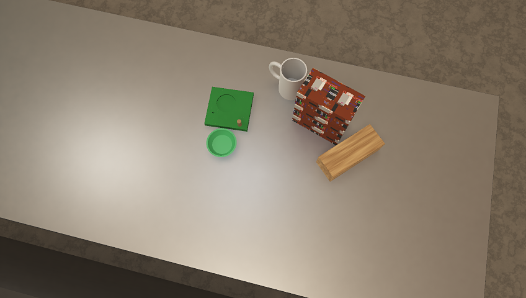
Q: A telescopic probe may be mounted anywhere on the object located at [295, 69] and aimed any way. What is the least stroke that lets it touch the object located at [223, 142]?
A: 17 centimeters
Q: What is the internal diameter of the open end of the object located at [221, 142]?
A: 7 centimeters
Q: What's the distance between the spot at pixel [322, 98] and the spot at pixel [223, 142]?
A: 29 centimeters
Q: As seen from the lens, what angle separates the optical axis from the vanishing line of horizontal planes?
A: 73 degrees
